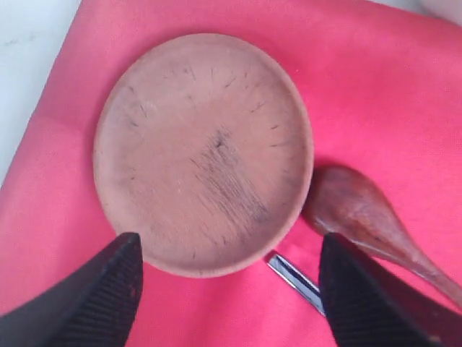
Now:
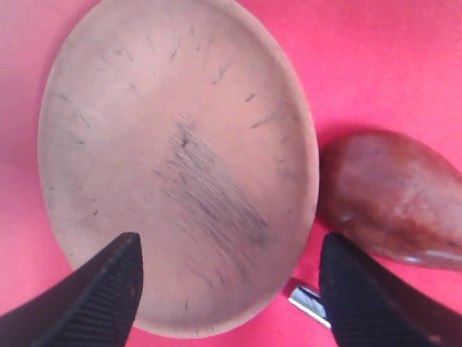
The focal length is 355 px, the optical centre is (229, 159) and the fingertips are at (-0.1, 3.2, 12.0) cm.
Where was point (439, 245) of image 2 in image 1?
[371, 238]
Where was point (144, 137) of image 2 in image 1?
[188, 133]
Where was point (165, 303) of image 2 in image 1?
[177, 252]
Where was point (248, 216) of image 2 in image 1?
[254, 203]
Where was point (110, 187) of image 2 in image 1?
[151, 162]
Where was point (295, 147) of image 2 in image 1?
[298, 164]
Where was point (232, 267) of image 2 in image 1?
[235, 234]
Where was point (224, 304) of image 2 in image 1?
[224, 258]
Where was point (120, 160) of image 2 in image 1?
[164, 144]
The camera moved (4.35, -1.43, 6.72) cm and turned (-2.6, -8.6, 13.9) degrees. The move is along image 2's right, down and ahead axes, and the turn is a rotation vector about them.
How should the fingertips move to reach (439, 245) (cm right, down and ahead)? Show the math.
Match in image 1: (371, 238)
Lens distortion: small
Without the rotation = (371, 238) rotated by (2.6, 8.6, -13.9) degrees = (450, 181)
Shift in y = 181 - 245 = -64 px
Pixels from centre = 181 - 159 = 22 px
Depth = (focal length × move down - pixels from centre × move ahead) / shift = (355 × (-1.43) - 22 × 6.72) / (-64) = (-507.65 - 147.84) / (-64) = -655.49 / (-64) = 10.2 cm
Right of the camera = (x - centre x) × depth / focal length = (439 - 229) × 10.2 / 355 = 6.0 cm
Down from the camera = (y - centre y) × depth / focal length = (245 - 159) × 10.2 / 355 = 2.5 cm
Offset = (right, down, depth) - fingertips = (6.0, 2.5, 10.2) - (-0.1, 3.2, 12.0) = (6.1, -0.7, -1.8) cm
Is that point where the fingertips would close? no
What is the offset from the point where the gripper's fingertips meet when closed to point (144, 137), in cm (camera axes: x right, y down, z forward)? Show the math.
Match in image 1: (188, 133)
Lens distortion: small
Without the rotation = (188, 133) rotated by (2.6, 8.6, -13.9) degrees = (234, 121)
Shift in x = 234 - 144 = 90 px
Pixels from centre = 234 - 229 = 5 px
Depth = (focal length × move right - pixels from centre × move ahead) / shift = (355 × 4.35 - 5 × 6.72) / 90 = (1544.25 - 33.6) / 90 = 1510.65 / 90 = 16.8 cm
Right of the camera = (x - centre x) × depth / focal length = (144 - 229) × 16.8 / 355 = -4.0 cm
Down from the camera = (y - centre y) × depth / focal length = (137 - 159) × 16.8 / 355 = -1.0 cm
Offset = (right, down, depth) - fingertips = (-4.0, -1.0, 16.8) - (-0.1, 3.2, 12.0) = (-3.9, -4.2, 4.8) cm
Is that point where the fingertips would close? no
